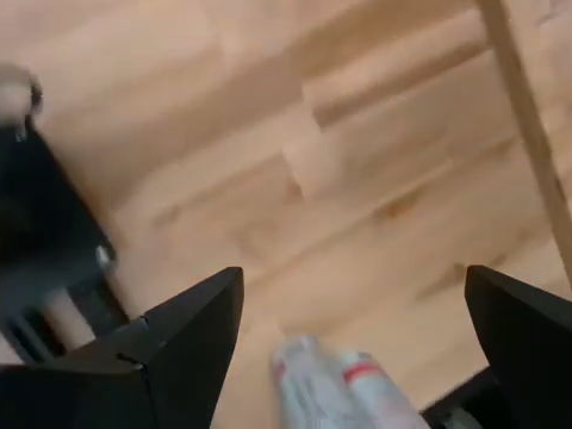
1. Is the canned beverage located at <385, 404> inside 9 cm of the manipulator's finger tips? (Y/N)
N
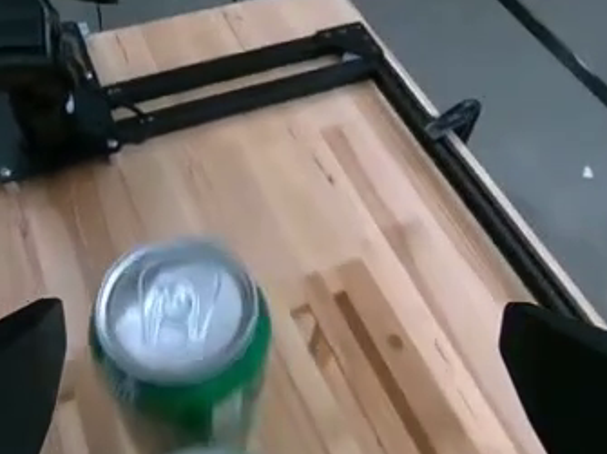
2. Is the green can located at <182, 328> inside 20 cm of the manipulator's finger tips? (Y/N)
Y
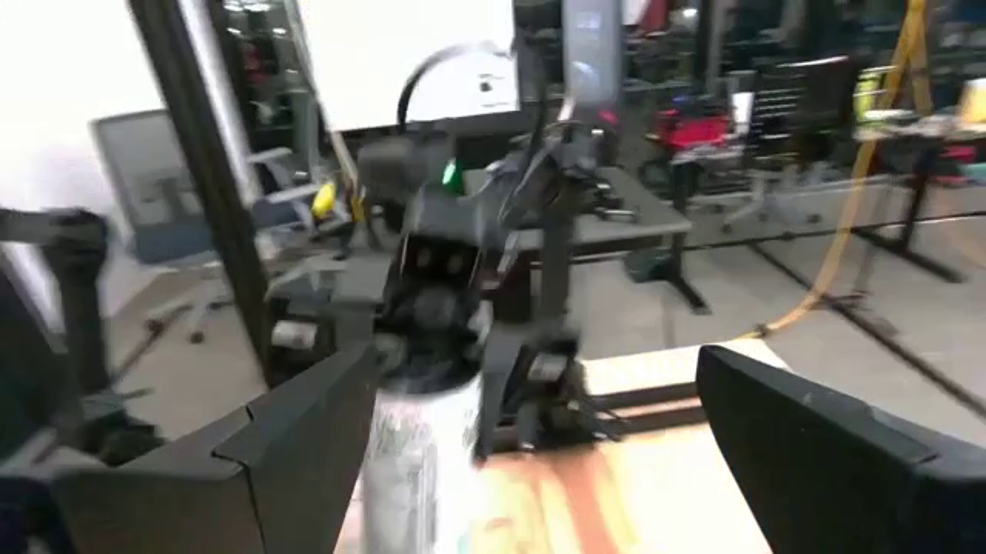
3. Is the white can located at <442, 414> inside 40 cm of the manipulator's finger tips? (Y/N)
Y
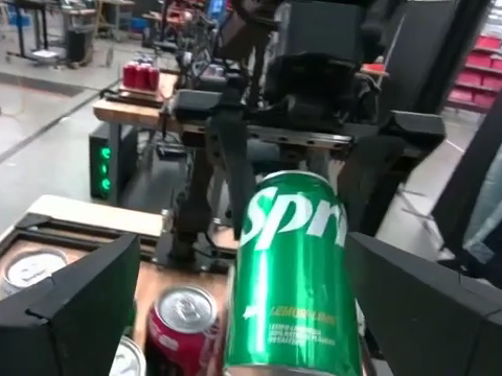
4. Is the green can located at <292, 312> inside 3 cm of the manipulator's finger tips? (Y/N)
N
